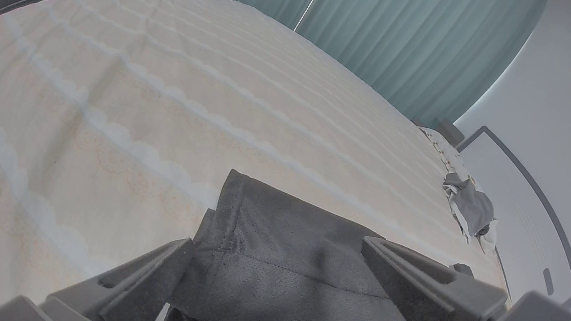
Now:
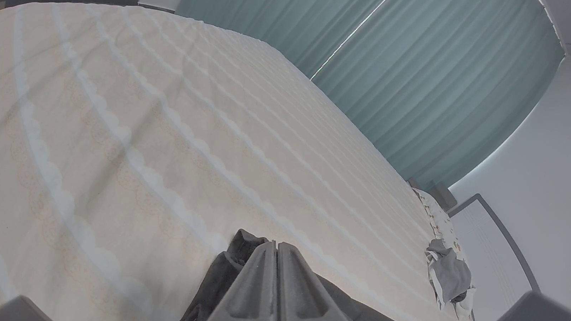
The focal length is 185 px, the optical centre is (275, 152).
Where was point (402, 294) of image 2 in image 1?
[432, 230]
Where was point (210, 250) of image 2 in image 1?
[199, 204]
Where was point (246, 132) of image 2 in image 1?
[227, 75]
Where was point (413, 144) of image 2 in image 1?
[412, 82]
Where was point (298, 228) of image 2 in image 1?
[308, 167]
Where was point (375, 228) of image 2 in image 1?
[392, 163]
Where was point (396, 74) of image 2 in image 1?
[383, 11]
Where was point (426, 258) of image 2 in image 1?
[445, 192]
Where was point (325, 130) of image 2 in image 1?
[318, 72]
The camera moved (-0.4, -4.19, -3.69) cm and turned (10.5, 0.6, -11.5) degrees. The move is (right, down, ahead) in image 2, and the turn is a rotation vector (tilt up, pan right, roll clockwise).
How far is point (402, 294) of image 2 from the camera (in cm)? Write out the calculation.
Match in image 1: (432, 230)
Lens distortion: too large to triangulate
Depth by eye ≈ 28.1 cm
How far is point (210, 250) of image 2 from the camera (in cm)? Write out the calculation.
Match in image 1: (199, 204)
Lens distortion: too large to triangulate
Depth by eye ≈ 14.9 cm
